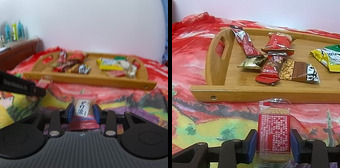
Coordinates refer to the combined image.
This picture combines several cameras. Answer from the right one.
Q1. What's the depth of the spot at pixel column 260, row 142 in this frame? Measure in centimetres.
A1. Maybe 14.2 centimetres.

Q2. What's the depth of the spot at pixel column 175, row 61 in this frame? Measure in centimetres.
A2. Maybe 31.8 centimetres.

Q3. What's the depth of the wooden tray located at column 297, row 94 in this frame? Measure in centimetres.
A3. Maybe 21.6 centimetres.

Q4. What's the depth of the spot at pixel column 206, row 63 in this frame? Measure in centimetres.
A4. Maybe 24.0 centimetres.

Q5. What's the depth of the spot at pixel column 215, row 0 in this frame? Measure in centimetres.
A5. Maybe 55.0 centimetres.

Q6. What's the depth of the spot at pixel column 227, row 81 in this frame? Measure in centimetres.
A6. Maybe 25.1 centimetres.

